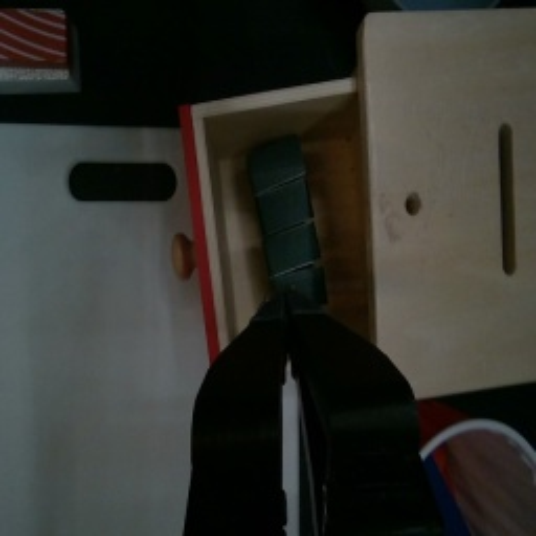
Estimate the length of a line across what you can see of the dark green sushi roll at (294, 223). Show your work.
True span ≈ 3.6 cm
Opposite edges: (261, 230), (313, 220)
Span in pixels = √((313 - 261)² + (230 - 220)²) = 53 px
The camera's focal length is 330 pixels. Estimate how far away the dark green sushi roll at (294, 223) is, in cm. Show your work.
Depth = focal length × true span / span in pixels = 330 × 3.6 / 53 = 22.4 cm
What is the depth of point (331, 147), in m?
0.270
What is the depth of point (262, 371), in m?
0.083
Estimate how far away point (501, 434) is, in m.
0.188
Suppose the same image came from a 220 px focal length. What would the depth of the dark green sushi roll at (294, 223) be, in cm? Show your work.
Depth = focal length × true span / span in pixels = 220 × 3.6 / 53 = 14.9 cm
